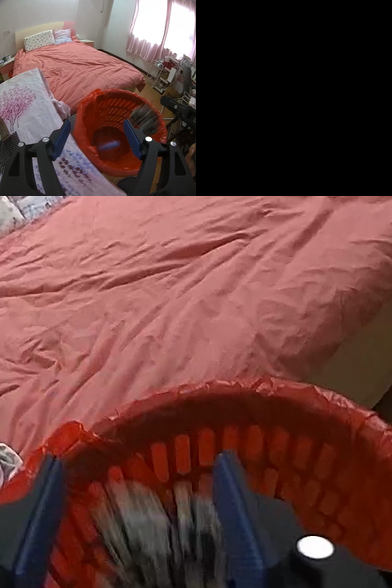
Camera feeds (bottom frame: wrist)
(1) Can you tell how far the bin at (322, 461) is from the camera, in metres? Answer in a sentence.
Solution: The range from the camera to the bin at (322, 461) is 0.252 m.
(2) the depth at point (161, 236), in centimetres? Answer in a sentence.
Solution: The range from the camera to point (161, 236) is 116.7 cm.
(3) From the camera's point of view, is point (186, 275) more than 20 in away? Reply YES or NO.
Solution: YES
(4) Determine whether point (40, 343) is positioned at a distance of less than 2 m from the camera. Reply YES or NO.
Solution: YES
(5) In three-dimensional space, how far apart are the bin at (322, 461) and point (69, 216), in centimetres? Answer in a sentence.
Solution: The distance separating the bin at (322, 461) and point (69, 216) is roughly 175.8 cm.
